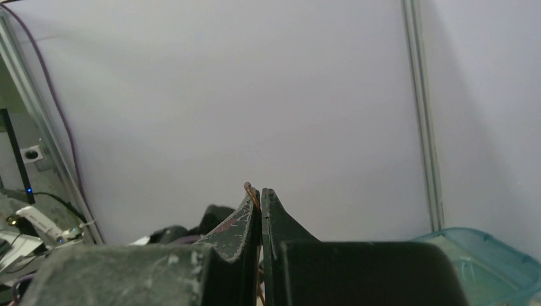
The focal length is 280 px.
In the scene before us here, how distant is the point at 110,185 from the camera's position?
0.767 meters

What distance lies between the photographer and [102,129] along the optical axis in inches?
28.95

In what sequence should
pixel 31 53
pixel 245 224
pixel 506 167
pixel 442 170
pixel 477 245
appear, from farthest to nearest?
pixel 442 170 > pixel 477 245 > pixel 31 53 > pixel 506 167 > pixel 245 224

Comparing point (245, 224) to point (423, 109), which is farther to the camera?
point (423, 109)

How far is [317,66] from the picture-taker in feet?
2.527

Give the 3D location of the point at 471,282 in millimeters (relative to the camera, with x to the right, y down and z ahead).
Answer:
(506, 320, 686)

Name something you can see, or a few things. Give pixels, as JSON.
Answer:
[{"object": "thin dangling wire", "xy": [249, 190]}]

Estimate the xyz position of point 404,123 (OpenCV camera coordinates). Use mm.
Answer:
(409, -96, 837)

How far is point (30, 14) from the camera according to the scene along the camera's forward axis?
2.175 ft

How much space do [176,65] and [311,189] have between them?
0.519 m

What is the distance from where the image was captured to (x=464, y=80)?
0.672 m

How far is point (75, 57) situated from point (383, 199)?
0.960 meters

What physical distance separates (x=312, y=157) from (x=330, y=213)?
19.4 centimetres

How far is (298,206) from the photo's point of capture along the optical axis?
2.792 ft

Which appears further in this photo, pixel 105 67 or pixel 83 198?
pixel 83 198

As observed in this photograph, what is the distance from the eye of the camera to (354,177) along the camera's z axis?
33.61 inches

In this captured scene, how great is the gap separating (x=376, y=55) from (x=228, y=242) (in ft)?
2.731

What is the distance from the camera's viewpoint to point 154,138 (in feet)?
2.482
